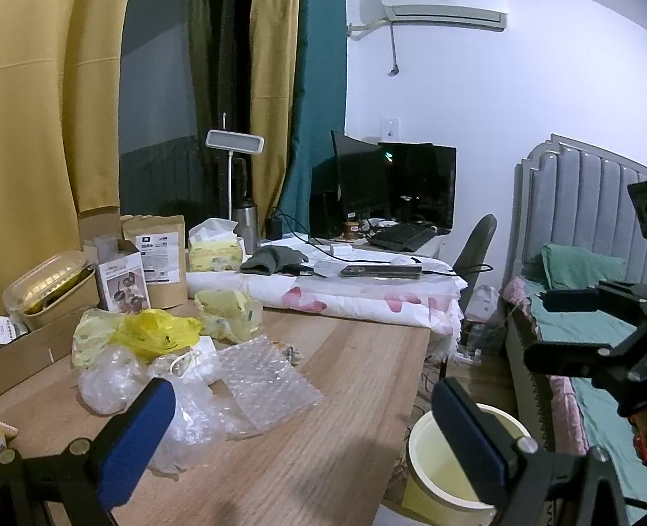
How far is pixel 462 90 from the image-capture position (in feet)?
5.08

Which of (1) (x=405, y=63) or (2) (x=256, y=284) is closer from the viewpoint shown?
(2) (x=256, y=284)

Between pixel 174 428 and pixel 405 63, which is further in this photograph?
pixel 405 63

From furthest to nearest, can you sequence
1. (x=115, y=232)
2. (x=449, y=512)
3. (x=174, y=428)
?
(x=115, y=232), (x=449, y=512), (x=174, y=428)

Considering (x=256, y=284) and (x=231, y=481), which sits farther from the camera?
(x=256, y=284)

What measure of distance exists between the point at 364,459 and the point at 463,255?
1.23 metres

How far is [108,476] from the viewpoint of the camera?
0.05 meters

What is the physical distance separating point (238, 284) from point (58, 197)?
38.9 cm

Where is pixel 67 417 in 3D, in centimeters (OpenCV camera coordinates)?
(-30.1, 17.6, 22.8)

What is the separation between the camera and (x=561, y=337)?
3.022ft

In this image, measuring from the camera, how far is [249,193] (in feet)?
3.24

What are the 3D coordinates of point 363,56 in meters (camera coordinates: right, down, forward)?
(0.292, -1.404, 1.711)

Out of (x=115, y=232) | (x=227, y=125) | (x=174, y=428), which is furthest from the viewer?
(x=227, y=125)

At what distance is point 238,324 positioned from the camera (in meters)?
0.42

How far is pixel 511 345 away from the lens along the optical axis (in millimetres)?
1402

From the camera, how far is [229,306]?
17.04 inches

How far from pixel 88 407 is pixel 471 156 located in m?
2.00

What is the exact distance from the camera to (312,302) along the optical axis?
1.727ft

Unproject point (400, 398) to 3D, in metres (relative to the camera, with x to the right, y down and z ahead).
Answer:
(0.093, 0.156, 0.325)

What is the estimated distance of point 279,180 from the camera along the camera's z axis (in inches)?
37.79

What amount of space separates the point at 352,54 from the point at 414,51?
1.371ft

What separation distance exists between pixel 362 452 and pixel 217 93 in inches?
39.59
